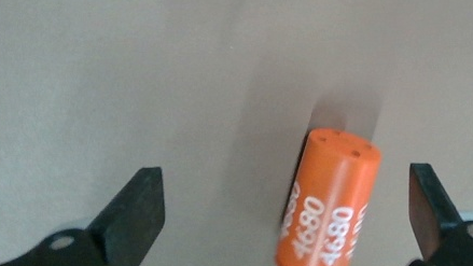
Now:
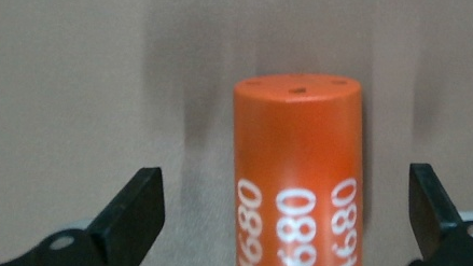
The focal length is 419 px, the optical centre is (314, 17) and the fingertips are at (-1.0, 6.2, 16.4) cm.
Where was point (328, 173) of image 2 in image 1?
[361, 200]
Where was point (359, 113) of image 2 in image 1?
[380, 167]
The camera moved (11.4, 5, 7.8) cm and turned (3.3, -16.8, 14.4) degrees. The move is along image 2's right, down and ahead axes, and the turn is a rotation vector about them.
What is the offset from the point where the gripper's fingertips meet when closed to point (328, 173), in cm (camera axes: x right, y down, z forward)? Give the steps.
Same point in image 1: (361, 200)
Lens distortion: small
With the camera's turn undone = (361, 200) rotated by (-3.3, 16.8, -14.4) degrees = (551, 213)
Disparity in x = 551 - 328 = 223 px
Pixels from centre = 551 - 314 = 237 px
Depth = (focal length × move right - pixels from centre × move ahead) / disparity = (419 × 11.4 - 237 × 7.8) / 223 = (4776.6 - 1848.6) / 223 = 2928 / 223 = 13.1 cm
Right of the camera = (x - centre x) × depth / focal length = (328 - 314) × 13.1 / 419 = 0.4 cm
Down from the camera = (y - centre y) × depth / focal length = (173 - 17) × 13.1 / 419 = 4.9 cm
From the fingertips = (right, down, depth) - fingertips = (0.4, 4.9, 13.1) - (-1.0, 6.2, 16.4) = (1.4, -1.3, -3.3) cm
Between the fingers? maybe
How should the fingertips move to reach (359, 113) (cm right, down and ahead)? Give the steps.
Same point in image 1: (380, 167)
Lens distortion: small
With the camera's turn undone = (380, 167) rotated by (-3.3, 16.8, -14.4) degrees = (564, 172)
Disparity in x = 564 - 359 = 205 px
Pixels from centre = 564 - 314 = 250 px
Depth = (focal length × move right - pixels from centre × move ahead) / disparity = (419 × 11.4 - 250 × 7.8) / 205 = (4776.6 - 1950) / 205 = 2826.6 / 205 = 13.8 cm
Right of the camera = (x - centre x) × depth / focal length = (359 - 314) × 13.8 / 419 = 1.5 cm
Down from the camera = (y - centre y) × depth / focal length = (113 - 17) × 13.8 / 419 = 3.2 cm
From the fingertips = (right, down, depth) - fingertips = (1.5, 3.2, 13.8) - (-1.0, 6.2, 16.4) = (2.5, -3.0, -2.6) cm
Between the fingers? no
